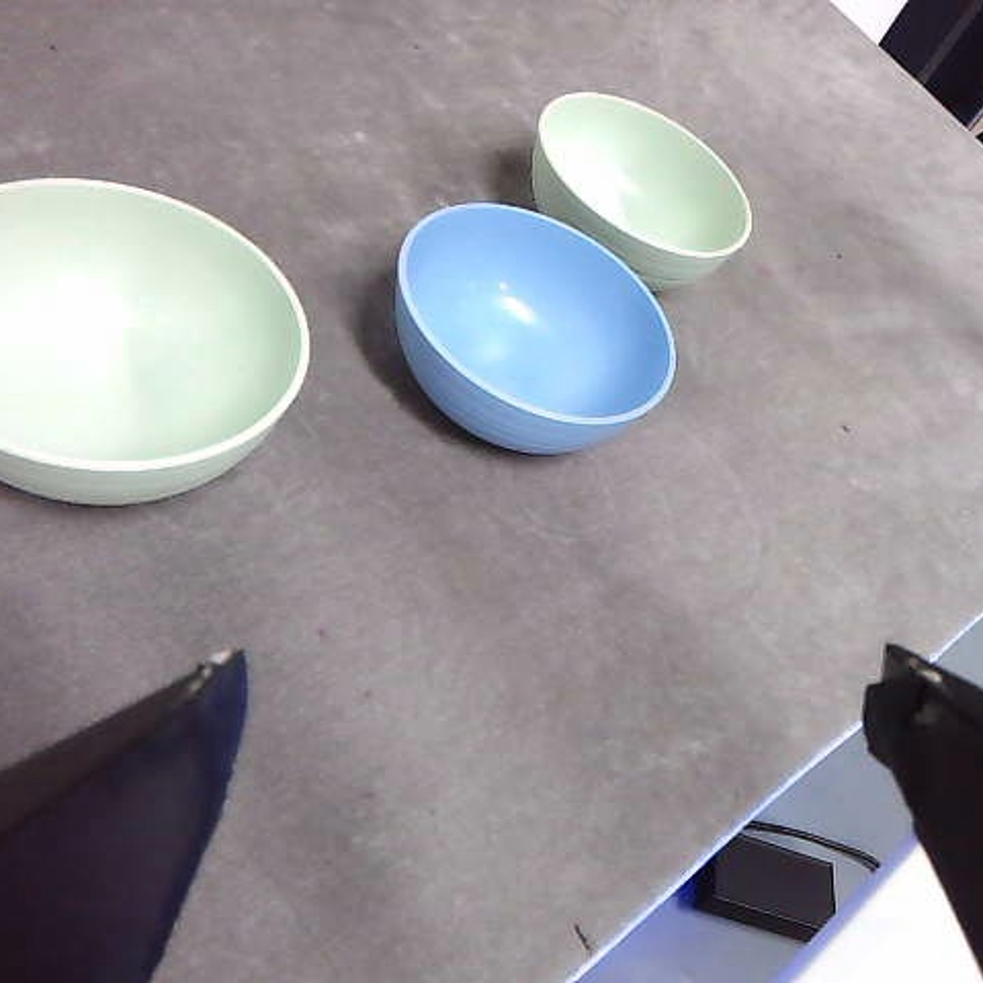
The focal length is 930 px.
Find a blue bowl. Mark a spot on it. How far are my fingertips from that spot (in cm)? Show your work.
Where the fingertips would meet: at (563, 680), depth ≈ 13.3 cm
Blue bowl: at (541, 347), depth ≈ 48.4 cm
Ahead = object depth - fingertip depth = 48.4 - 13.3 = 35.1 cm
Right of the fingertips ≈ -1.2 cm
Down from the fingertips ≈ -10.3 cm
Distance = √(ahead² + right² + down²) = √(35.1² + (-1.2)² + (-10.3)²) = 36.6 cm
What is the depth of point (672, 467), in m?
0.483
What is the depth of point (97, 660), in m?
0.310
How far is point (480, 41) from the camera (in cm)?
66.4
